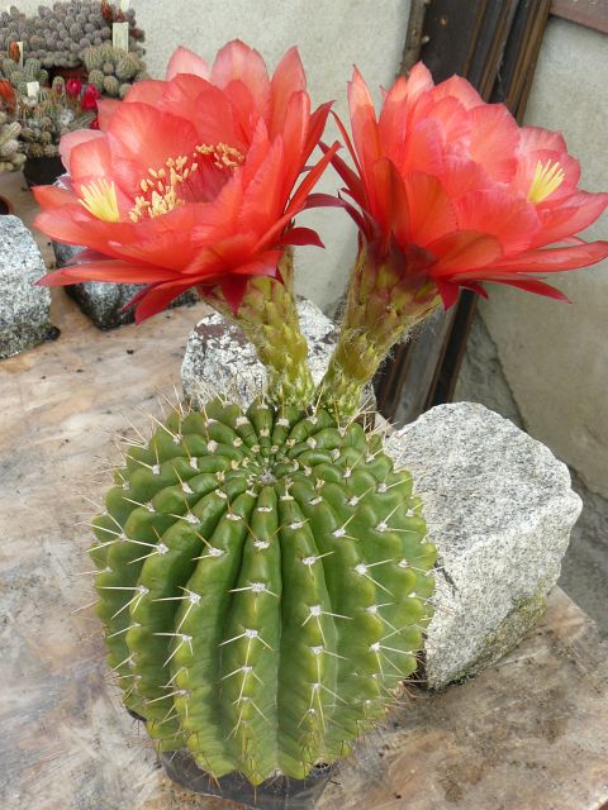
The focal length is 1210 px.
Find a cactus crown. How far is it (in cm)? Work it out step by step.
Pixel: (261, 586)
Edge pixels: (257, 404), (265, 776)
Apparent span = √((265 − 257)² + (776 − 404)²) = 372 px
Physical span ≈ 12.5 cm
Depth = focal length × physical span / apparent span = 1210 × 12.5 / 372 = 40.7 cm
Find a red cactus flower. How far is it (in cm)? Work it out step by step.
Pixel: (191, 179)
Edge pixels: (44, 280), (308, 98)
Apparent span = √((308 − 44)² + (280 − 98)²) = 321 px
Physical span ≈ 9.6 cm
Depth = focal length × physical span / apparent span = 1210 × 9.6 / 321 = 36.2 cm
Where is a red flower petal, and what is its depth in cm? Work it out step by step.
Pixel: (105, 274)
Edge pixels: (41, 279), (174, 274)
Apparent span = √((174 − 41)² + (279 − 274)²) = 133 px
Physical span ≈ 3.8 cm
Depth = focal length × physical span / apparent span = 1210 × 3.8 / 133 = 34.6 cm
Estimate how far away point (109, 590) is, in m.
0.428
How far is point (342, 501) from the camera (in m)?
0.398
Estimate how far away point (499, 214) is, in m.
0.348
